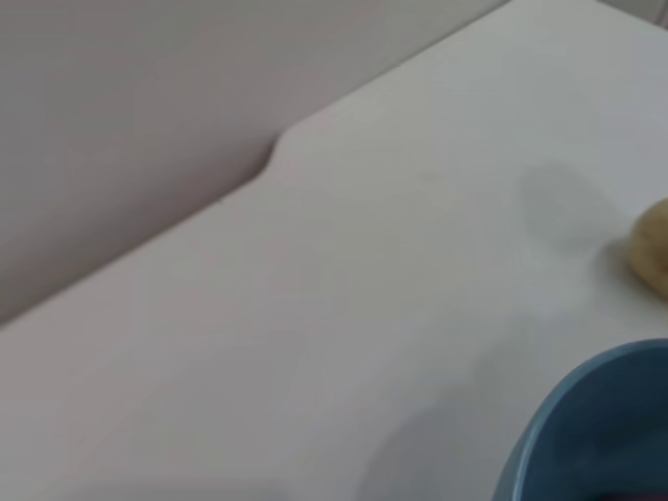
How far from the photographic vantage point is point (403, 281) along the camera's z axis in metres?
0.353

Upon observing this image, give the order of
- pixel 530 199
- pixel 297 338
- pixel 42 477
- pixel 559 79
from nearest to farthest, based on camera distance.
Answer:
pixel 42 477 < pixel 297 338 < pixel 530 199 < pixel 559 79

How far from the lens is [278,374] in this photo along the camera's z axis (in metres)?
0.306

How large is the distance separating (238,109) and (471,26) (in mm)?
272

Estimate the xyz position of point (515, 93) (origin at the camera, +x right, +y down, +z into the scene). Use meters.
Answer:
(0.145, -0.124, 0.495)

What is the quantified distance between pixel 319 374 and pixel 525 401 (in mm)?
99

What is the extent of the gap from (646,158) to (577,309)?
16.5 centimetres

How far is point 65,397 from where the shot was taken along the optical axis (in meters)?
0.288

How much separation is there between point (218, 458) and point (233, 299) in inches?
3.46

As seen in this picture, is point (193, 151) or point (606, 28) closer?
point (193, 151)

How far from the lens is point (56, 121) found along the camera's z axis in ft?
0.975

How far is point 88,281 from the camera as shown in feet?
1.101

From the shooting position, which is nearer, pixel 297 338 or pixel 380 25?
pixel 297 338

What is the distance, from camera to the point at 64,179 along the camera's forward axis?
0.320 m

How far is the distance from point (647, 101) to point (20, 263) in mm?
459

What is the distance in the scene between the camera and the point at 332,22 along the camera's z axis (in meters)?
0.412

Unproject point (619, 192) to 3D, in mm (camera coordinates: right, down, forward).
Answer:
(192, -40, 422)

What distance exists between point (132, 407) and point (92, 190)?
12.0 cm

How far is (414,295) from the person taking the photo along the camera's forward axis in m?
0.347

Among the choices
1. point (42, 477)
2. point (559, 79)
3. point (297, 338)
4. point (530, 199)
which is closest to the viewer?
point (42, 477)

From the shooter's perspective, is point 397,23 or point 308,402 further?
point 397,23

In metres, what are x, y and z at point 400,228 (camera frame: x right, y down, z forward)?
(0.044, -0.015, 0.383)

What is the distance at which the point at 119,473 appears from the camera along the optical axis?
26.6cm
